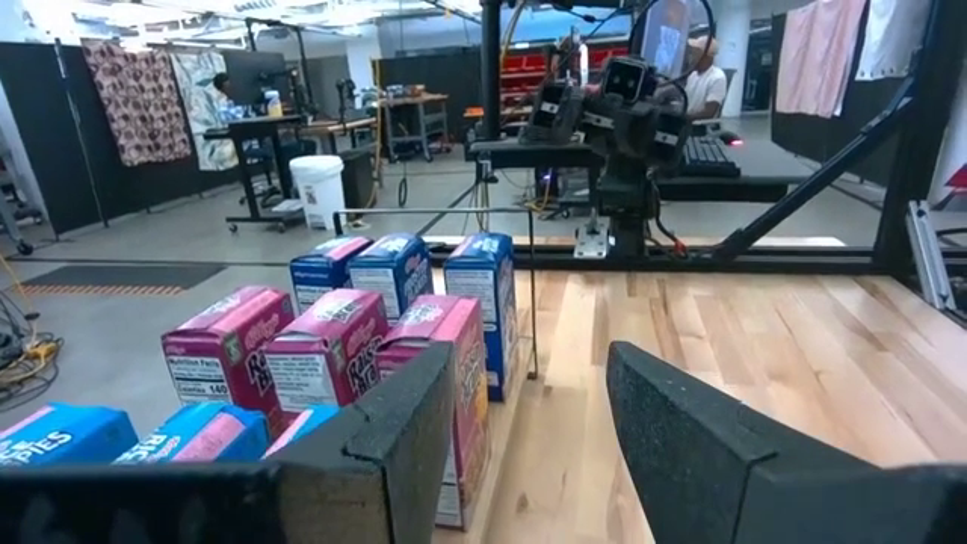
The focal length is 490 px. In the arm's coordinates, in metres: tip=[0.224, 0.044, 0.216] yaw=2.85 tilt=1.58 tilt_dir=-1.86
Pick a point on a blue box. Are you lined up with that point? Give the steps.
Blue box: at (390, 266)
Going straight down, the gripper lands: below the picture
Gap right in the picture ≈ -0.090 m
Gap up in the picture ≈ 0.262 m
Picture right, in the arm's axes = (cos(yaw), sin(yaw)) = (cos(2.85), sin(2.85)) = (-0.958, 0.287)
Picture up, in the arm's axes = (-sin(yaw), cos(yaw)) = (-0.287, -0.958)
Move = gap right × picture right + gap up × picture up = -0.090 × (-0.958, 0.287) + 0.262 × (-0.287, -0.958) = (0.011, -0.277) m
Goal = tip + move = (0.224, 0.044) + (0.011, -0.277) = (0.235, -0.233) m
Length of the move = √(0.011² + (-0.277)²) = 0.277 m
Lined up (within 0.02 m)? 0.277 ≥ 0.02, so no
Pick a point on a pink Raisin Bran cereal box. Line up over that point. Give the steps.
Pink Raisin Bran cereal box: at (441, 318)
Going straight down, the gripper lands: below the picture
Gap right in the picture ≈ -0.040 m
Gap up in the picture ≈ 0.153 m
Picture right, in the arm's axes = (cos(yaw), sin(yaw)) = (cos(2.85), sin(2.85)) = (-0.958, 0.287)
Picture up, in the arm's axes = (-sin(yaw), cos(yaw)) = (-0.287, -0.958)
Move = gap right × picture right + gap up × picture up = -0.040 × (-0.958, 0.287) + 0.153 × (-0.287, -0.958) = (-0.006, -0.158) m
Goal = tip + move = (0.224, 0.044) + (-0.006, -0.158) = (0.218, -0.114) m
Length of the move = √((-0.006)² + (-0.158)²) = 0.158 m
Lined up to begin with (within 0.02 m)? 0.158 ≥ 0.02, so no
